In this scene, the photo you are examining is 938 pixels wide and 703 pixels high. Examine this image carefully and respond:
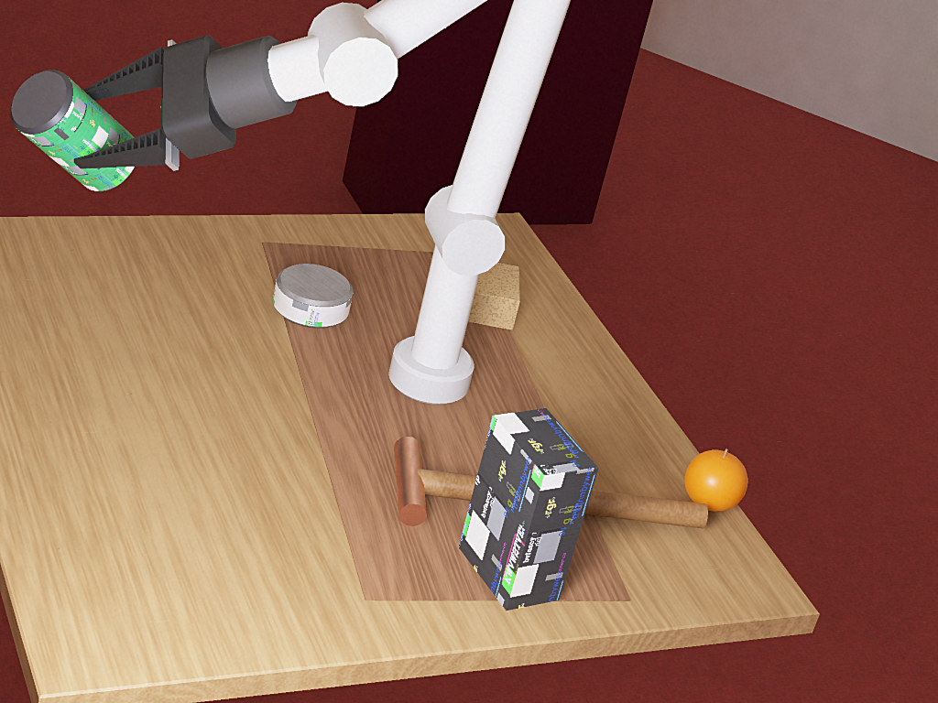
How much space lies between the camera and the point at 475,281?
2.02 meters

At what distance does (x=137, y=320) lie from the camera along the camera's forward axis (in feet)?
6.86

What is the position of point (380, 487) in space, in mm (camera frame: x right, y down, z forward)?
(-86, 133, 1929)

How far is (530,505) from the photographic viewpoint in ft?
5.75

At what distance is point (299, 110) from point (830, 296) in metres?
1.18

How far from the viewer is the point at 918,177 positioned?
14.976 feet

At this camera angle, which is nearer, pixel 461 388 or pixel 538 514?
pixel 538 514

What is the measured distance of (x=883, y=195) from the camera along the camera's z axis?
4440mm

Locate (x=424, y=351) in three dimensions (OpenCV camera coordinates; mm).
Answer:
(-46, 0, 2058)

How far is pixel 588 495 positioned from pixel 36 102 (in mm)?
611

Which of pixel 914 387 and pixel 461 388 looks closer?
pixel 461 388

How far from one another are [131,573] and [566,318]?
0.71 metres

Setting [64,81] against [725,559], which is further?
[725,559]

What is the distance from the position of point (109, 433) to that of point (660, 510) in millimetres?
547

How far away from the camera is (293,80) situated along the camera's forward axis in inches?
68.32

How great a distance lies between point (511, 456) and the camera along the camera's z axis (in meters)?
1.77

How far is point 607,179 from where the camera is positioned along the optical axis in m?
4.22
